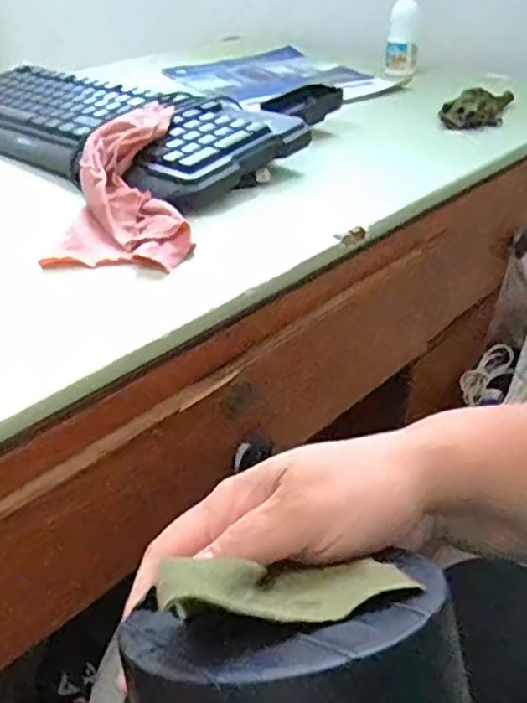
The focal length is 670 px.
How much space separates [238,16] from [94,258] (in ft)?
3.511

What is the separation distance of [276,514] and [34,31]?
1.740m

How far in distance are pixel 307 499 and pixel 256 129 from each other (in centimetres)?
39.1

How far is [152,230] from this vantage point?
474mm

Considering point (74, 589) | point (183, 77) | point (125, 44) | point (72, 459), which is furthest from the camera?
point (125, 44)

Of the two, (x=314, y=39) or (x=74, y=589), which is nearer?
(x=74, y=589)

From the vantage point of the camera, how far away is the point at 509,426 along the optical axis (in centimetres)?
29.4

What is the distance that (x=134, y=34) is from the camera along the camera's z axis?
1.551 meters

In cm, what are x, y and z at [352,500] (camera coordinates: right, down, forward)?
(3.5, 5.9, 26.4)

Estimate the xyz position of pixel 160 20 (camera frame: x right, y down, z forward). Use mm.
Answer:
(-226, -719, 1483)

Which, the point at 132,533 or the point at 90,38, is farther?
the point at 90,38

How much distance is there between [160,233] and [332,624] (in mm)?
320

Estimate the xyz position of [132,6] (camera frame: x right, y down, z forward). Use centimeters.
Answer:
(-28.9, -75.7, 149.4)

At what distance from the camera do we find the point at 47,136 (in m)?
0.621

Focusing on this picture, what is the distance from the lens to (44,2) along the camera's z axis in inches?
63.02

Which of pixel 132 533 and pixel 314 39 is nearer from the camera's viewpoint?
pixel 132 533

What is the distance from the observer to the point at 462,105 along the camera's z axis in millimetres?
700

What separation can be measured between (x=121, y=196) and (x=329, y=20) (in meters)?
0.869

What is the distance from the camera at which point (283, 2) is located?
1.255m

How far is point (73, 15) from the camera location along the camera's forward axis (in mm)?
1587

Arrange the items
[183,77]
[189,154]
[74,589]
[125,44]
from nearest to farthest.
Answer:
1. [74,589]
2. [189,154]
3. [183,77]
4. [125,44]

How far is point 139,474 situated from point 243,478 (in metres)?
0.184

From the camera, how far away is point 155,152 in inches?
21.80
